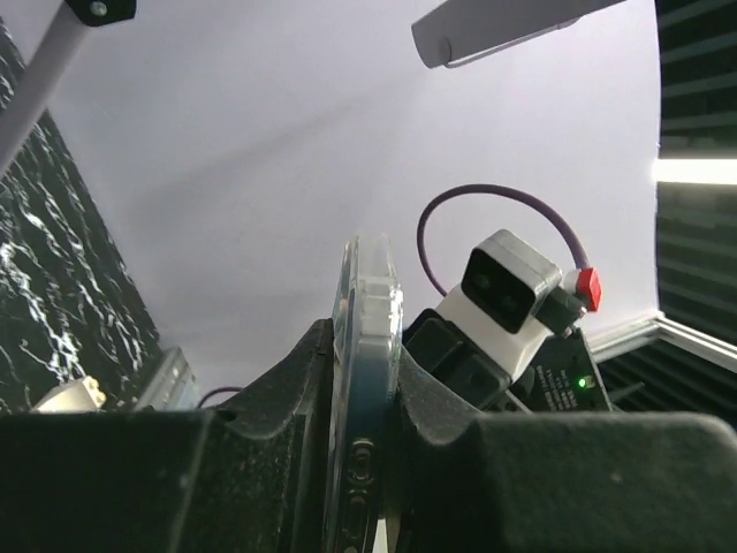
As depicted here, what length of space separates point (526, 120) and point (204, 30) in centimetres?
53.2

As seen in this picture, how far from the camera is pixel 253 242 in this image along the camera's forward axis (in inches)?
30.03

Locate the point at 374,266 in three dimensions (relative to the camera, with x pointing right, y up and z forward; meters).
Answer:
(0.004, 0.003, 0.112)

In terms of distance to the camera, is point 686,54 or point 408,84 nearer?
point 408,84

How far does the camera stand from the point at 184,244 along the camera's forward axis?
747 millimetres

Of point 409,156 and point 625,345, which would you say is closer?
point 409,156

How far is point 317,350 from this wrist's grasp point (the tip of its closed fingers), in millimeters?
35

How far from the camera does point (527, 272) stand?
8.72 inches

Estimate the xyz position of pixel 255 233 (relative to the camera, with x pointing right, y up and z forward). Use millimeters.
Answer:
(-176, 79, 757)

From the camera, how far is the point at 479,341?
24.5cm

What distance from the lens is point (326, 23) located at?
2.242 feet

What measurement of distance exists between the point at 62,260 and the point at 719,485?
0.649m

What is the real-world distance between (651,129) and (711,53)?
191.4 cm

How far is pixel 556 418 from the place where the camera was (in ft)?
0.110

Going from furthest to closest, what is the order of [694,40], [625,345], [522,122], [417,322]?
1. [694,40]
2. [625,345]
3. [522,122]
4. [417,322]

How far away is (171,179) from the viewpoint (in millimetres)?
713

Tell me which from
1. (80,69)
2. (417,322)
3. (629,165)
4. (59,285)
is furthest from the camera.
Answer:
(629,165)

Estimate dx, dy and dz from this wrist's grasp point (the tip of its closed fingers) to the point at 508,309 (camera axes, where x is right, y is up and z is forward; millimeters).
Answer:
(79, 3, 86)

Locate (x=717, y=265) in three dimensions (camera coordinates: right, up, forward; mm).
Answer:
(1839, 75, 2287)

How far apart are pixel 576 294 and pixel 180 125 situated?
0.658 m

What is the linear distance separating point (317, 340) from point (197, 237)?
679mm

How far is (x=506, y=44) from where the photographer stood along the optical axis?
248 millimetres

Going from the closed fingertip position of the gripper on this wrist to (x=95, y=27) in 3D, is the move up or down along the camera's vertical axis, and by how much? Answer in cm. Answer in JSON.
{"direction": "up", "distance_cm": 11.9}

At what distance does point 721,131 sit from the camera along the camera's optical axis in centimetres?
223.5

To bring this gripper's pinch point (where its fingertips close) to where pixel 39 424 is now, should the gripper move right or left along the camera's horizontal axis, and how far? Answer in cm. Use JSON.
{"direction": "left", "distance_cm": 2.2}

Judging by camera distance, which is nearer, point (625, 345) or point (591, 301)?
point (591, 301)

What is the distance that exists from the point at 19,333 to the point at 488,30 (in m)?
0.481
